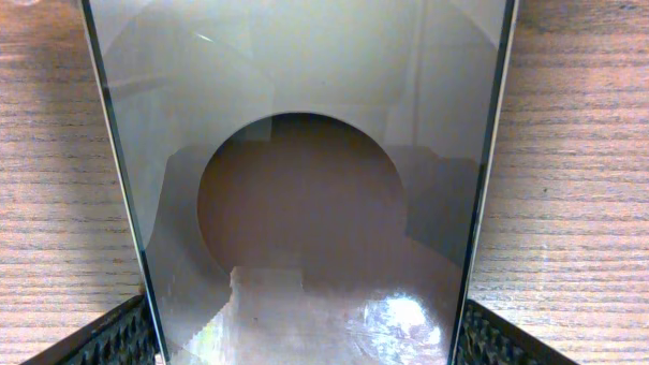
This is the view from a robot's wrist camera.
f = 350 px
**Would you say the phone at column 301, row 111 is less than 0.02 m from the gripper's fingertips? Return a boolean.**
false

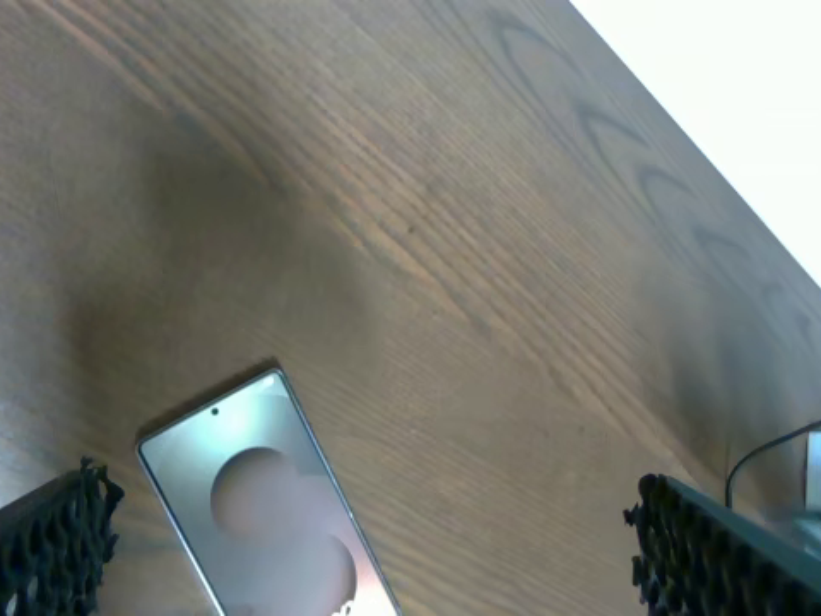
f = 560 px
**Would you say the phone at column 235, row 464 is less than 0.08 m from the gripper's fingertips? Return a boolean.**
false

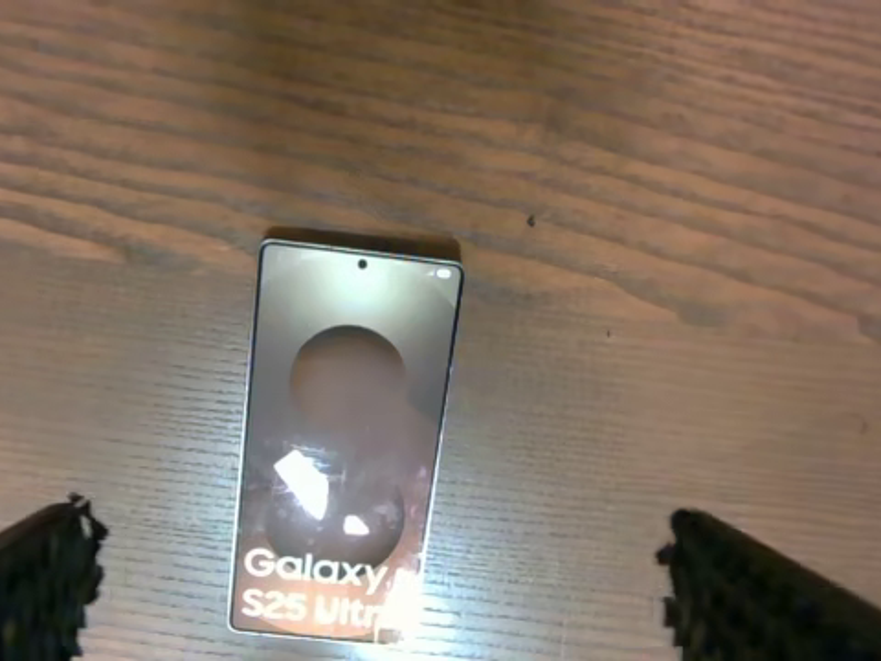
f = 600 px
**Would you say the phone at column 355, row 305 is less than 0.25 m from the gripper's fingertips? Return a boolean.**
true

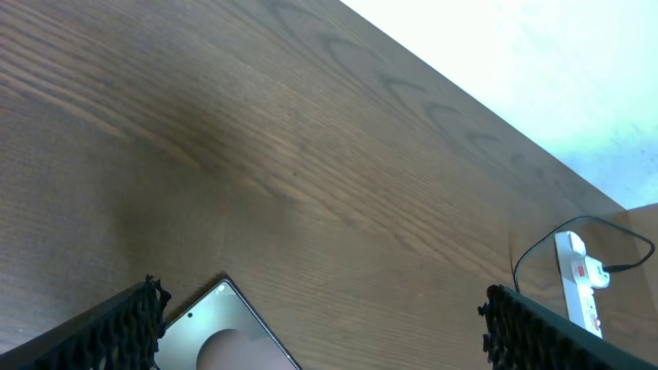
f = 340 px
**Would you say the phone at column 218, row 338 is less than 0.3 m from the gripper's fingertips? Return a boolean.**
true

